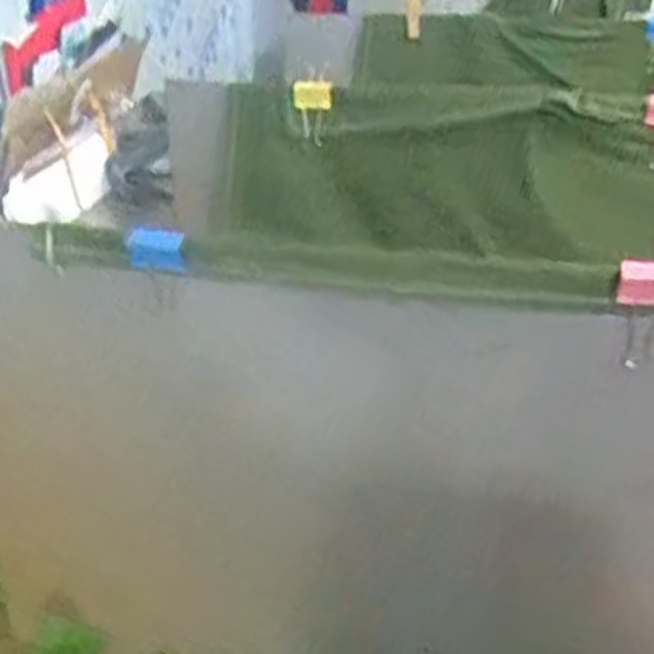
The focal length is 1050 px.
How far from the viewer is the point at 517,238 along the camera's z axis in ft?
3.12

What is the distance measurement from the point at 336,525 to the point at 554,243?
0.40 m

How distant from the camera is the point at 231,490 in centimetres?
65.9

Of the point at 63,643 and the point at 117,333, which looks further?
the point at 63,643

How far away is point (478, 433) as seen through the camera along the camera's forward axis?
595 millimetres

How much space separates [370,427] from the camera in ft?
1.98

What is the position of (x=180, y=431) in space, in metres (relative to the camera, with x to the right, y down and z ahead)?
(-0.090, 0.064, 0.636)

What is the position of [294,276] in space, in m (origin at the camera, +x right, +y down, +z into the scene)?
(-0.017, -0.026, 0.559)

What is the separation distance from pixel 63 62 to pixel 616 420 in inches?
58.92

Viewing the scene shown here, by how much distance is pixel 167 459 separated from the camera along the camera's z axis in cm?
65.6

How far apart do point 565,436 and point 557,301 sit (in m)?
0.09

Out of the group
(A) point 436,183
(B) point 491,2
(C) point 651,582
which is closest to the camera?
(C) point 651,582

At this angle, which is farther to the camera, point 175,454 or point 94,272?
point 175,454

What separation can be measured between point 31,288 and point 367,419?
20.6 centimetres

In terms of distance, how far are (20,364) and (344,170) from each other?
0.39m

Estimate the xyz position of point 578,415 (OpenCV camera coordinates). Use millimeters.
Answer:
(138, 49, 581)

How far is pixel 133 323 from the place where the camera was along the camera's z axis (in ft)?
1.94

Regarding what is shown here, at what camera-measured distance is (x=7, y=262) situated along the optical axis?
0.58 m

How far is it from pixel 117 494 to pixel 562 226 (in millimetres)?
469

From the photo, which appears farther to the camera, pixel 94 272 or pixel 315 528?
pixel 315 528

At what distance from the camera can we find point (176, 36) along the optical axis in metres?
2.44

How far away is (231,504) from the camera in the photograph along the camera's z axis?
667 millimetres

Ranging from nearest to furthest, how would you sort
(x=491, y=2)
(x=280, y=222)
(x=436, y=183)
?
1. (x=436, y=183)
2. (x=280, y=222)
3. (x=491, y=2)
